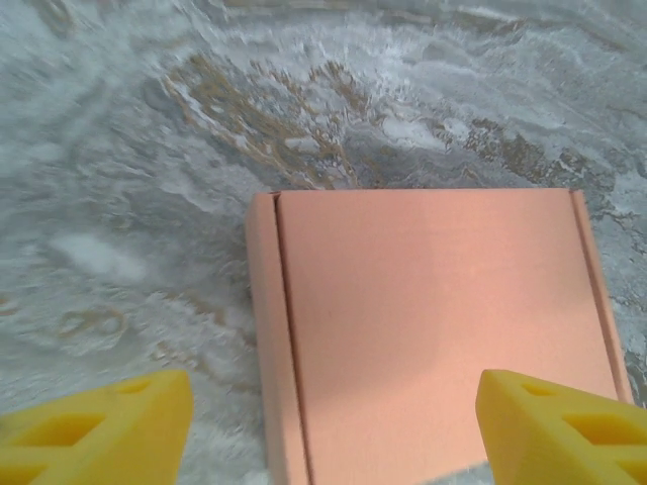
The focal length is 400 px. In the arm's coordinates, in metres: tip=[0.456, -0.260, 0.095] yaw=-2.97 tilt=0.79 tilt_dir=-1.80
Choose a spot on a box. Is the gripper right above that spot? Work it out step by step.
Box: pixel (435, 334)
Where the gripper would land: (294, 382)
Gap right in the image ≈ 0.051 m
Gap up in the image ≈ 0.014 m
Image right, in the arm's axes = (cos(yaw), sin(yaw)) = (cos(-2.97), sin(-2.97)) = (-0.985, -0.171)
Image up, in the arm's axes = (-sin(yaw), cos(yaw)) = (0.171, -0.985)
Move = gap right * image right + gap up * image up = 0.051 * (-0.985, -0.171) + 0.014 * (0.171, -0.985) = (-0.048, -0.023) m
Goal = tip + move = (0.456, -0.260) + (-0.048, -0.023) = (0.408, -0.283) m
Length of the move = sqrt((-0.048)^2 + (-0.023)^2) = 0.053 m
Lined up (within 0.02 m)? 0.053 >= 0.02, so no
